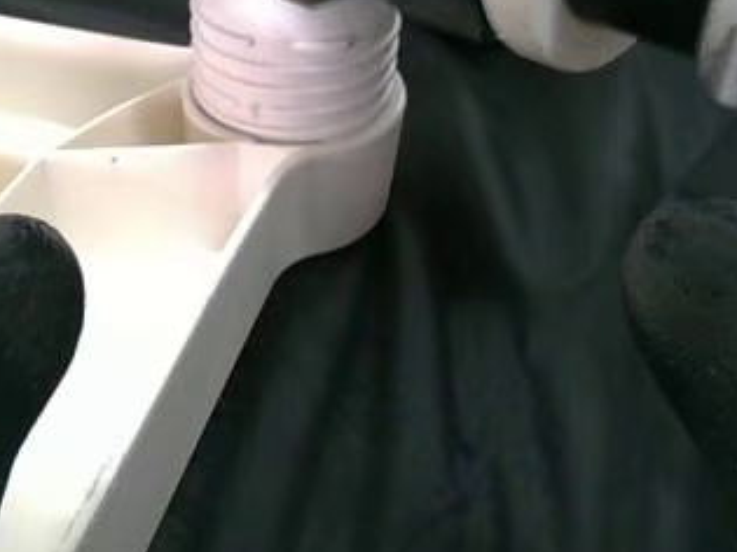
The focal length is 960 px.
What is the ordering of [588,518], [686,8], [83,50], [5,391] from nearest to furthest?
[5,391]
[686,8]
[588,518]
[83,50]

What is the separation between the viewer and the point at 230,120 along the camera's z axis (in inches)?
8.09

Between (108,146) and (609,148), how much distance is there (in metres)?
0.136

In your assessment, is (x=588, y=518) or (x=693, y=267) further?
(x=588, y=518)

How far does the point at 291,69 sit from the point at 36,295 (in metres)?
0.116

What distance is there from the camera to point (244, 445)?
7.33 inches

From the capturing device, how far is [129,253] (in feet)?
0.677

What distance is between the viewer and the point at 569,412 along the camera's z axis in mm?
198

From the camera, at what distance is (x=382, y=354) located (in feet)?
0.675

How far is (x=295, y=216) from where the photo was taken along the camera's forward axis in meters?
0.211

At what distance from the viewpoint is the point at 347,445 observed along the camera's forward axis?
18.8 cm

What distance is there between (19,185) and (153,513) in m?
0.075

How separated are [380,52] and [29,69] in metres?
0.094

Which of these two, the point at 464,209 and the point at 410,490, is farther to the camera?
the point at 464,209

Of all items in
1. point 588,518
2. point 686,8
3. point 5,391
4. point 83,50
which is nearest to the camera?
point 5,391

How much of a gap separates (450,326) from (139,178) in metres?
0.075

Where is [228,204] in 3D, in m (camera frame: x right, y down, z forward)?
(-0.030, -0.015, 0.206)

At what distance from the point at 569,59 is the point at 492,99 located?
0.116m

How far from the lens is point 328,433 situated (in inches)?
7.48

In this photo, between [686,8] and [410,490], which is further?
[410,490]

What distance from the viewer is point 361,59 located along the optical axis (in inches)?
7.79

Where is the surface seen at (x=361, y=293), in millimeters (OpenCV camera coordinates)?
(-2, 4, 218)

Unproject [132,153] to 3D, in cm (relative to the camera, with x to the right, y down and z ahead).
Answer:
(-5.0, -2.6, 20.0)
